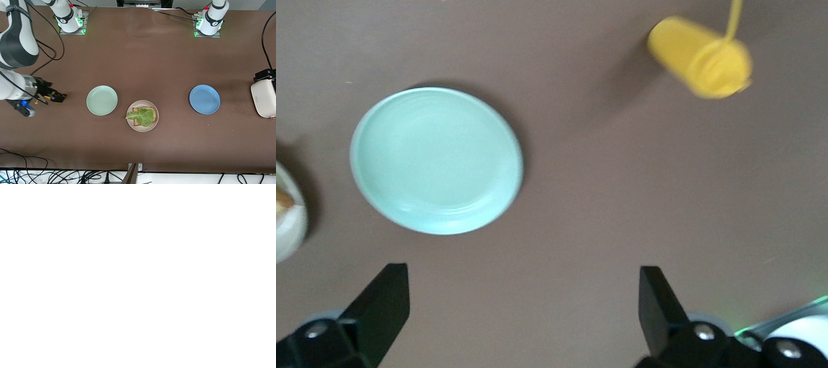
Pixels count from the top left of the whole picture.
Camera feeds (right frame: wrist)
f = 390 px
Is the blurred yellow tag at pixel (701, 57) on the gripper's right or left side? Right.
How much does the wrist need to advance for the fingertips to be even with the blurred yellow tag at pixel (701, 57)? Approximately 6.7 inches.
How far is the blurred yellow tag at pixel (701, 57) from the tool's pointing line, up or down, in the wrist camera image? 4.0 inches up.
